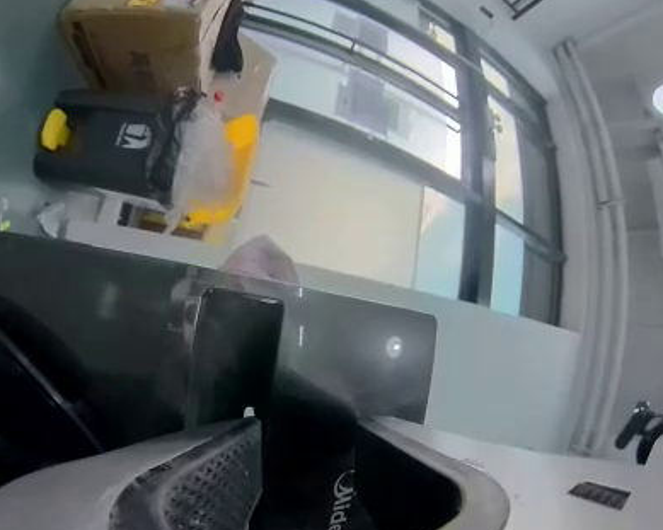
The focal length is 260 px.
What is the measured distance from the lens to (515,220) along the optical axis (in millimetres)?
2305

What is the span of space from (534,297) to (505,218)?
1081 mm

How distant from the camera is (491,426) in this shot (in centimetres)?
160.6

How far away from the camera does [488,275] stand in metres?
1.98

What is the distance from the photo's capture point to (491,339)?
1.61m

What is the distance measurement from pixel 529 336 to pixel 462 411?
90.9cm

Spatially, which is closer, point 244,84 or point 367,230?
point 244,84

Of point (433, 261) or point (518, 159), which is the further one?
point (518, 159)

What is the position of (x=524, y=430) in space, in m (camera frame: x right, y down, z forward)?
(1.789, 1.443, 1.806)

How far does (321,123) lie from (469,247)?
58.60 inches

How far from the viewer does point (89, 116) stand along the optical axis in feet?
1.84

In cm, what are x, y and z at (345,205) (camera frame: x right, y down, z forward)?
(8.8, -37.8, 162.4)

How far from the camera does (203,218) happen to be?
816 millimetres

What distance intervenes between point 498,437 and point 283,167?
2.54 metres

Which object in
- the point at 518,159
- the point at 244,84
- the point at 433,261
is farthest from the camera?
the point at 518,159

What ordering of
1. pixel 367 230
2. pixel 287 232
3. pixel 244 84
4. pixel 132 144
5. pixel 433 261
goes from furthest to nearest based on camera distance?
pixel 433 261, pixel 367 230, pixel 287 232, pixel 244 84, pixel 132 144

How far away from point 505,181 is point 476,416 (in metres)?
2.23

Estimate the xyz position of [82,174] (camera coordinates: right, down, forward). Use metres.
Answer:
(-0.757, -0.301, 0.574)

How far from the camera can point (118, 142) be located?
0.59 metres

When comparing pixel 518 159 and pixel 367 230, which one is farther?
pixel 518 159

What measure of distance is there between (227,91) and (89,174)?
59.3 cm

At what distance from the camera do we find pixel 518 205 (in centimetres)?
249.3

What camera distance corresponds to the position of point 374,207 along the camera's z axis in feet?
5.61
